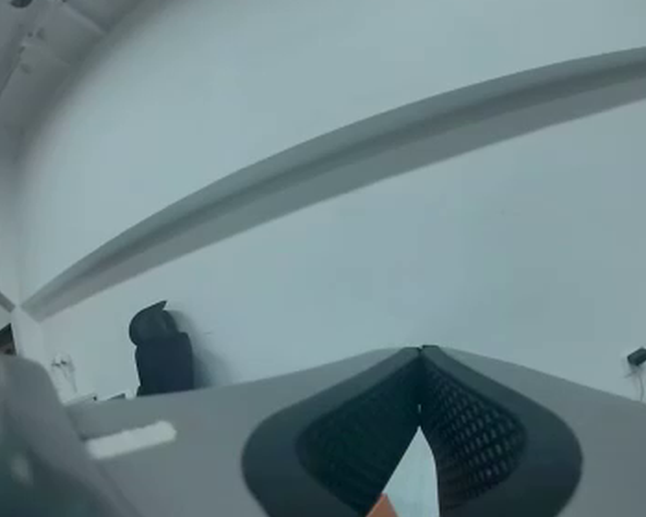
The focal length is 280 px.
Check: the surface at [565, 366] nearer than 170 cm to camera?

Yep

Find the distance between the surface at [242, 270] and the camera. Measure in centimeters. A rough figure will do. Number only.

115

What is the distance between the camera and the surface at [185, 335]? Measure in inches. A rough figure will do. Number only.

44

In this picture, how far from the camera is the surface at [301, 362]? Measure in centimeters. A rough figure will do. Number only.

107

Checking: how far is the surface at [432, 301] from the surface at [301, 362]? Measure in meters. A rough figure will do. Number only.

0.54

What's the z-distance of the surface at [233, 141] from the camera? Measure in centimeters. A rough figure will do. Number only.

99

